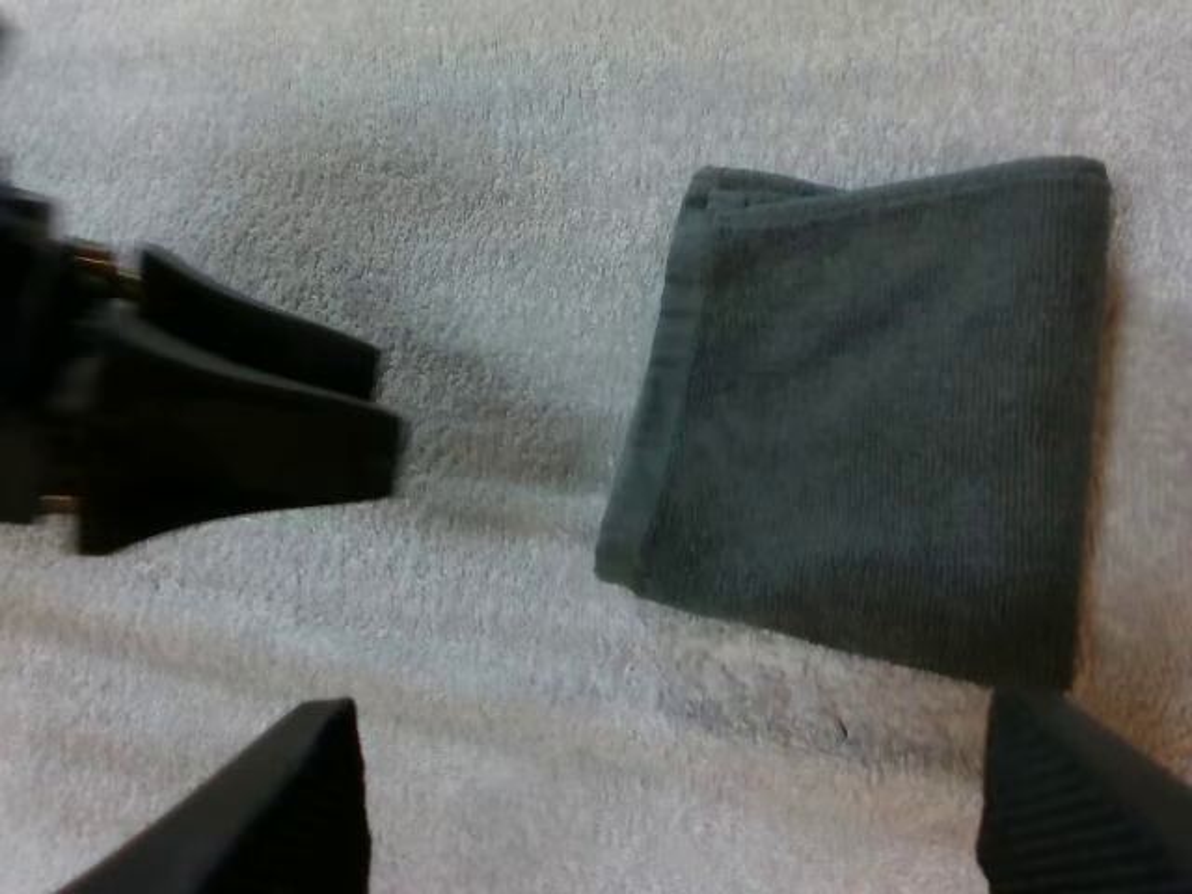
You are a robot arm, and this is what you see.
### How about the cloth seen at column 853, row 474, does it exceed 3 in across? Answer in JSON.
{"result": true}

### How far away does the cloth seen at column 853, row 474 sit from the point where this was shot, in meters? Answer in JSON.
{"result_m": 0.338}

